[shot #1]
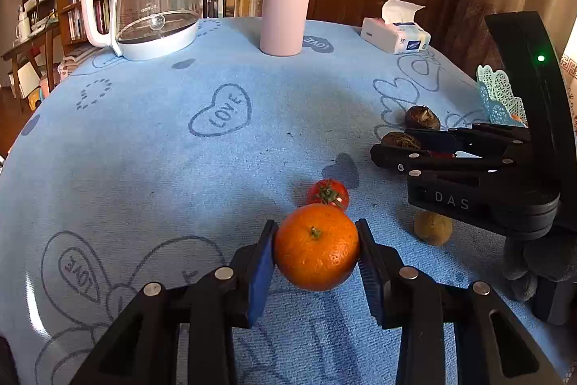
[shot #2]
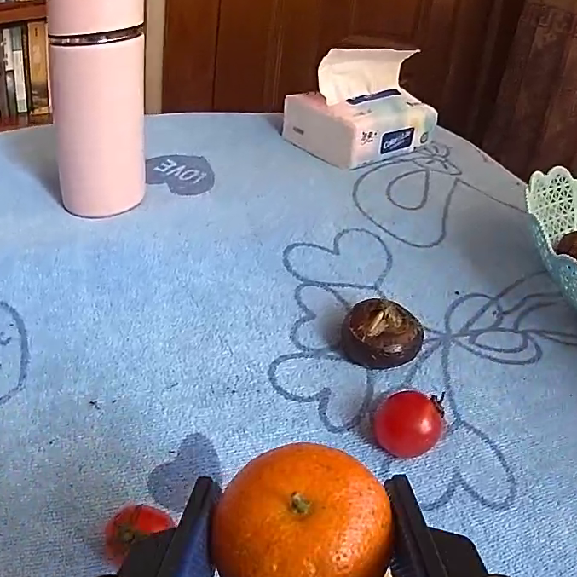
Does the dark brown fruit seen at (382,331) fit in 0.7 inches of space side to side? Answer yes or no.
No.
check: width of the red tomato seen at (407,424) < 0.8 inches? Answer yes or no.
No.
